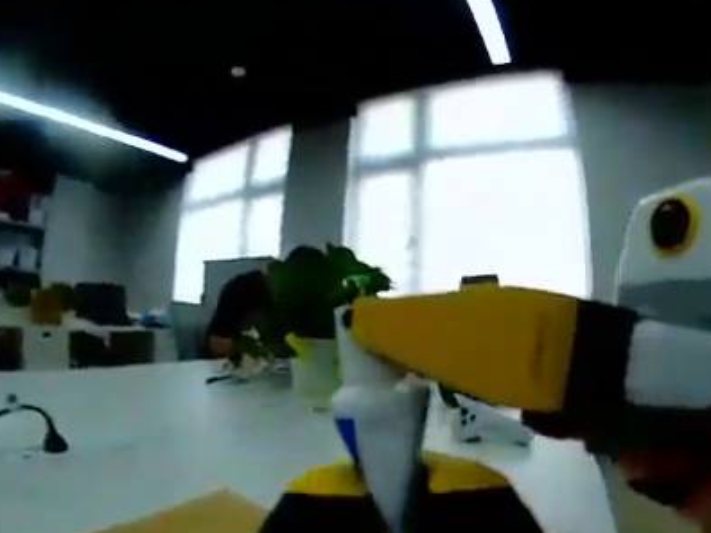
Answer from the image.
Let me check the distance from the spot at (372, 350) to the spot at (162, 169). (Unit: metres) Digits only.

5.27

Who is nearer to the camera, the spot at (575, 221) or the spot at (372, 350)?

spot at (372, 350)

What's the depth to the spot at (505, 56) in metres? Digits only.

2.00

